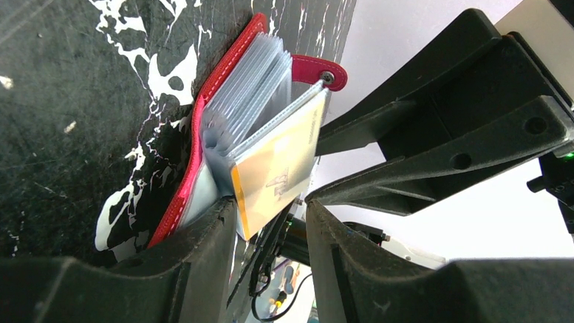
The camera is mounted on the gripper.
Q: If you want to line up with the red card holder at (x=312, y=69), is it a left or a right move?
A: right
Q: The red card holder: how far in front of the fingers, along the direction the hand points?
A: 7.0 centimeters
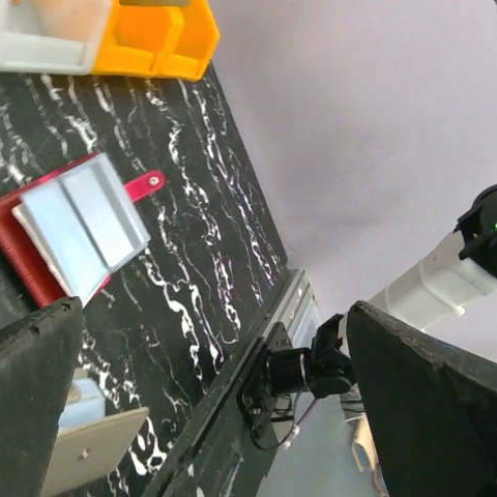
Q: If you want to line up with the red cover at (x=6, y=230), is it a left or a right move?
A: left
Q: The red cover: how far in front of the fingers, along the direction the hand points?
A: 13.3 centimeters
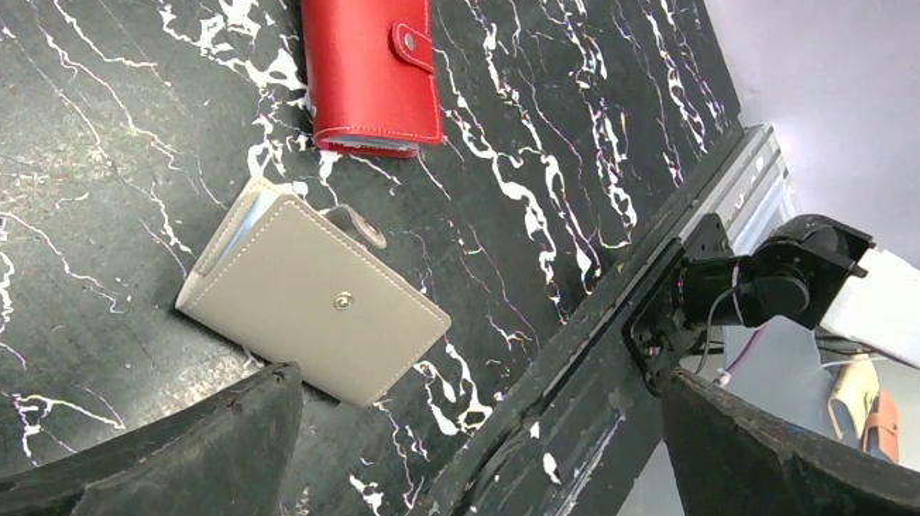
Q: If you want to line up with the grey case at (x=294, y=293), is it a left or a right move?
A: left
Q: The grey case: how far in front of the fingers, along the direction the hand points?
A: 9.8 centimeters
